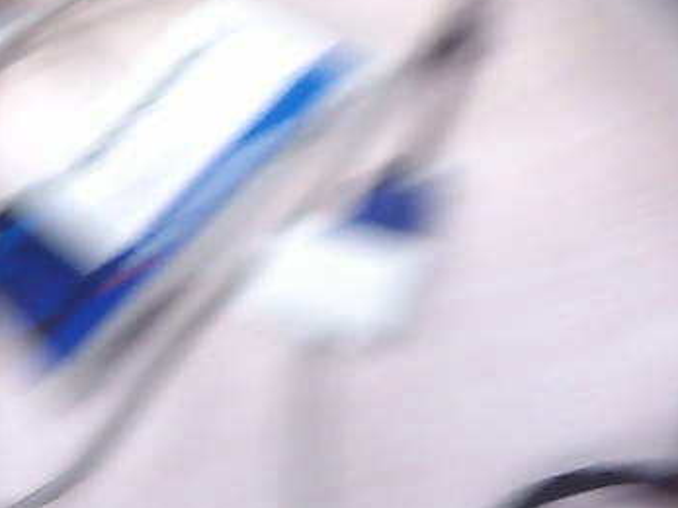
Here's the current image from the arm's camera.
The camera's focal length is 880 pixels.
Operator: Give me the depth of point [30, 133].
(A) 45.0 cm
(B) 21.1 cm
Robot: A
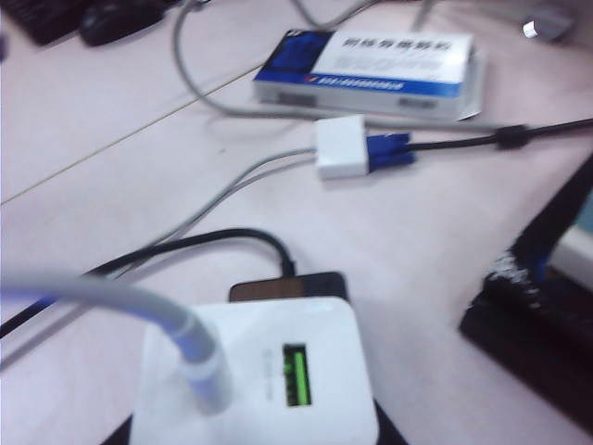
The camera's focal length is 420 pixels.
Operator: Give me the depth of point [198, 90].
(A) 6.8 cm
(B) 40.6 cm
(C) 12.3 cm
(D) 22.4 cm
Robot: B
